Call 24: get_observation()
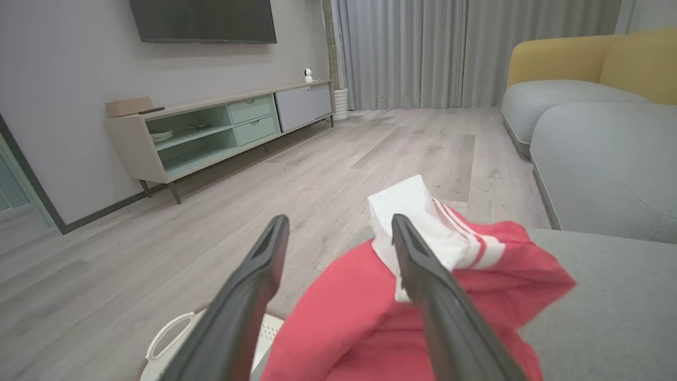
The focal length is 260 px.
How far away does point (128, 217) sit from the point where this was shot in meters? Close to 1.4 m.
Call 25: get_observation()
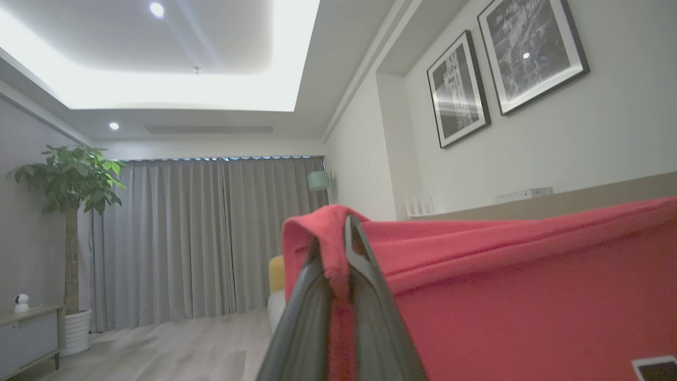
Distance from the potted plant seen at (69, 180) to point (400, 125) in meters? I'd say 3.0 m.
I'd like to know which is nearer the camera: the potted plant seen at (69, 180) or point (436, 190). Point (436, 190), by the look of it.
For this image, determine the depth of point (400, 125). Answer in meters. Approximately 2.1 m.
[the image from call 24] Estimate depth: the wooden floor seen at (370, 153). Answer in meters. Somewhere near 1.9 m.
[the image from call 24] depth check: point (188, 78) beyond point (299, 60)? No.
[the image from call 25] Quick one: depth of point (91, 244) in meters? 2.9 m.
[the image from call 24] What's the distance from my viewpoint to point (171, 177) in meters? I'd estimate 1.4 m.
